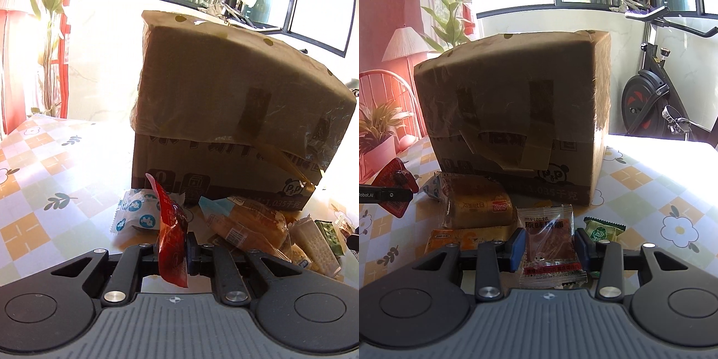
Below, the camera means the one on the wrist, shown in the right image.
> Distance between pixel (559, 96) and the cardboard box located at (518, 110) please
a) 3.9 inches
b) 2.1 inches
b)
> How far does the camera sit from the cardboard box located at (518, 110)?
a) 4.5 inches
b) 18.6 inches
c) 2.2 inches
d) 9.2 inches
d)
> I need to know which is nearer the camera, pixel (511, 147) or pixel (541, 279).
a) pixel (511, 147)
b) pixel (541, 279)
b)
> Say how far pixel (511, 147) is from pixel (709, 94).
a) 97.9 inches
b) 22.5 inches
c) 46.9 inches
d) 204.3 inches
c)
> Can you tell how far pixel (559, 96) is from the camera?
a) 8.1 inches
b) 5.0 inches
a)
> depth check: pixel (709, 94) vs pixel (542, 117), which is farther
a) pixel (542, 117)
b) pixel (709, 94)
b)
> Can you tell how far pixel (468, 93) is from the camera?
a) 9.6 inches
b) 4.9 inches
a)
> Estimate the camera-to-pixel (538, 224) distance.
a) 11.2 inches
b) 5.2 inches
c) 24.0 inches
b)
